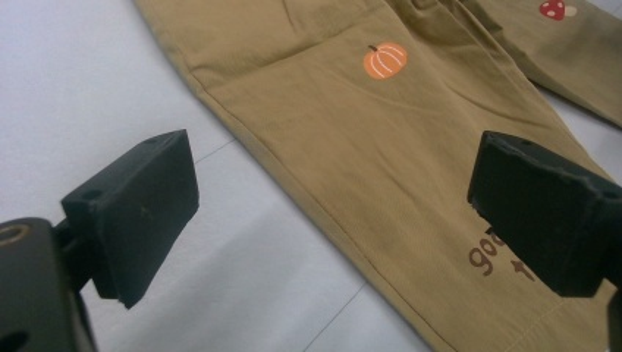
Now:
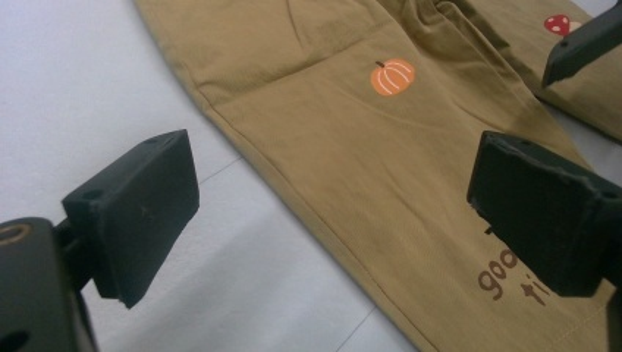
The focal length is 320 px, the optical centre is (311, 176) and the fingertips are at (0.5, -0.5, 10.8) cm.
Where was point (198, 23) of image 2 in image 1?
[191, 9]
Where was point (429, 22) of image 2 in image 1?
[422, 7]
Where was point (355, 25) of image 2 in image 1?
[348, 10]
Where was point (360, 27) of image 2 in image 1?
[352, 11]
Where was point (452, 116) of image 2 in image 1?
[444, 98]
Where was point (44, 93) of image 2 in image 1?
[41, 80]
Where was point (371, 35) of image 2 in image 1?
[364, 20]
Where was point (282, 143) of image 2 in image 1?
[274, 124]
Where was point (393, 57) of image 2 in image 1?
[386, 41]
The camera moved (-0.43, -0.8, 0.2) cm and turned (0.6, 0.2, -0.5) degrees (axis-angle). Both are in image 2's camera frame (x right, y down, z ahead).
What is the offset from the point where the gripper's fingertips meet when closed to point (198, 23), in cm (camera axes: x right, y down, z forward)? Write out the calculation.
Match in image 1: (191, 9)
Lens distortion: small
Without the rotation = (191, 9) rotated by (-0.6, -0.2, 0.5) degrees = (192, 12)
Shift in y = 12 - 23 = -11 px
Pixels from centre = 12 - 176 = -164 px
Depth = (focal length * move down - pixels from centre * move ahead) / shift = (320 * (-0.8) - (-164) * 0.2) / (-11) = (-256 - (-32.8)) / (-11) = -223.2 / (-11) = 20.3 cm
Right of the camera = (x - centre x) * depth / focal length = (198 - 311) * 20.3 / 320 = -7.2 cm
Down from the camera = (y - centre y) * depth / focal length = (23 - 176) * 20.3 / 320 = -9.7 cm
Offset = (right, down, depth) - fingertips = (-7.2, -9.7, 20.3) - (0.5, -0.5, 10.8) = (-7.7, -9.2, 9.5) cm
Is that point where the fingertips would close? no
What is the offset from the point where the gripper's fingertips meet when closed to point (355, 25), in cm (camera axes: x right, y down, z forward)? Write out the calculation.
Match in image 1: (348, 10)
Lens distortion: small, but there's too little parallax to triangulate reliably
Depth ~ 20.6 cm
Right of the camera = (x - centre x) * depth / focal length = (355 - 311) * 20.6 / 320 = 2.8 cm
Down from the camera = (y - centre y) * depth / focal length = (25 - 176) * 20.6 / 320 = -9.7 cm
Offset = (right, down, depth) - fingertips = (2.8, -9.7, 20.6) - (0.5, -0.5, 10.8) = (2.3, -9.2, 9.8) cm
Is that point where the fingertips would close? no
